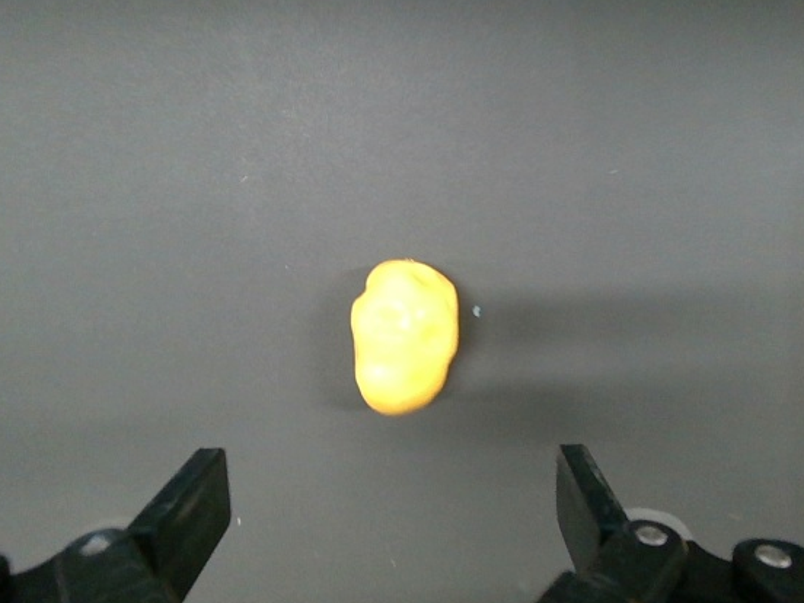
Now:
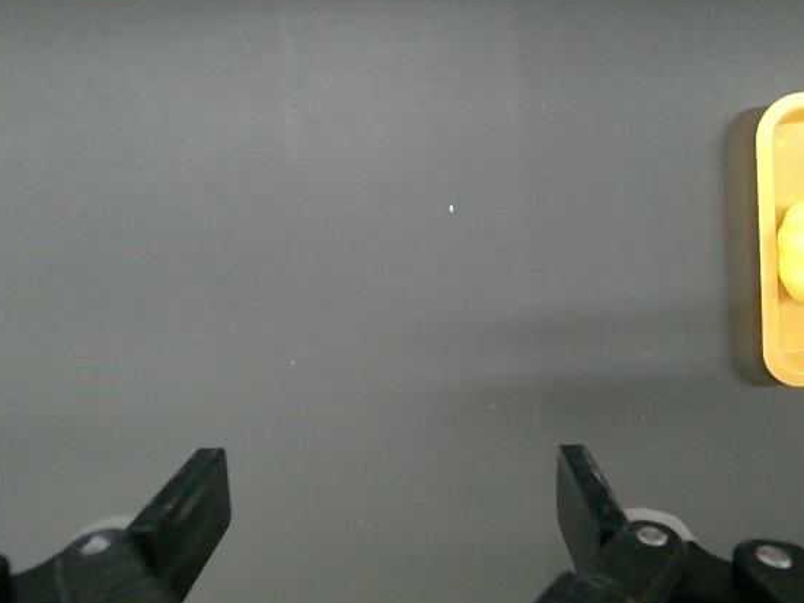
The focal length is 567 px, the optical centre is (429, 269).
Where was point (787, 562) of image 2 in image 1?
on the gripper
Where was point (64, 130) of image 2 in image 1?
out of view
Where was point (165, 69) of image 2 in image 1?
[60, 93]
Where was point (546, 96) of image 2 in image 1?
[618, 159]
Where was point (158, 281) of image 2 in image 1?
[40, 403]
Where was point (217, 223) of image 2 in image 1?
[133, 321]
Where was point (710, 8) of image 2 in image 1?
out of view
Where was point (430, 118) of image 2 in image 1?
[452, 183]
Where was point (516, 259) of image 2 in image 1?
[565, 385]
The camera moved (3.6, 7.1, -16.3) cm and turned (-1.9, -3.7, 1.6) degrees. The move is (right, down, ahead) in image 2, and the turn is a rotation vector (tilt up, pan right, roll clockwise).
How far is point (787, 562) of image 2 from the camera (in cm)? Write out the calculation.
In image 1: it moves with the camera, so can't triangulate
Depth ≈ 9.3 cm
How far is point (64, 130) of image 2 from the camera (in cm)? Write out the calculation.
In image 1: out of view, so can't triangulate
Depth ≈ 53.9 cm
